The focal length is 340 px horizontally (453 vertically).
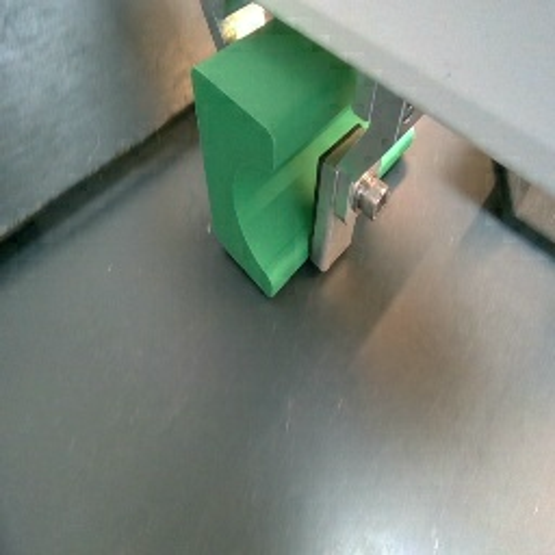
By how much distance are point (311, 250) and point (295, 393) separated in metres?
0.045

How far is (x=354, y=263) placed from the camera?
14.5 centimetres

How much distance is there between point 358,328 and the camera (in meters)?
0.131

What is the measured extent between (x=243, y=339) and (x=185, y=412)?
29 mm

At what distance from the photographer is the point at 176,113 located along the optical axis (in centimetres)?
17.5

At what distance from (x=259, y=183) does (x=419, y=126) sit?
0.114m

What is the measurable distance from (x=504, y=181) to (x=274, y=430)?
0.127 metres

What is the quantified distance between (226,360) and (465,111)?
93 millimetres

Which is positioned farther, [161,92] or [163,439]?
[161,92]

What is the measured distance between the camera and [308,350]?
0.126 metres

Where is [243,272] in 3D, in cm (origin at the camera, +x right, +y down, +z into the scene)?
(-1.1, -0.2, 14.2)

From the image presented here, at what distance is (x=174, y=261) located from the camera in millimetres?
145

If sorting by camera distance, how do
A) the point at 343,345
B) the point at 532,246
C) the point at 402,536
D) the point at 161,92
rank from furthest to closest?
the point at 161,92 → the point at 532,246 → the point at 343,345 → the point at 402,536

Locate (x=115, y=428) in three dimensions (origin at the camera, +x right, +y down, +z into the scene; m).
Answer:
(-0.052, 0.037, 0.112)

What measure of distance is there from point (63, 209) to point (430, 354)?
0.166m

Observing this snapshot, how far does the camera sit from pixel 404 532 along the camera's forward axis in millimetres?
99

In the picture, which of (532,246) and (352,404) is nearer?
(352,404)

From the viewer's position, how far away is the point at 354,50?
0.073 metres

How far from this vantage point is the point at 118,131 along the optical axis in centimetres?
16.0

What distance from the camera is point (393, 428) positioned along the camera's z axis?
11.3 centimetres

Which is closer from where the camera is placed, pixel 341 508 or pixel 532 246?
pixel 341 508

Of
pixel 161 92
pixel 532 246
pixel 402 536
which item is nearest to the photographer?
pixel 402 536

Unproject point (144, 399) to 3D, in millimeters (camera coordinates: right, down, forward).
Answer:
(-44, 31, 117)
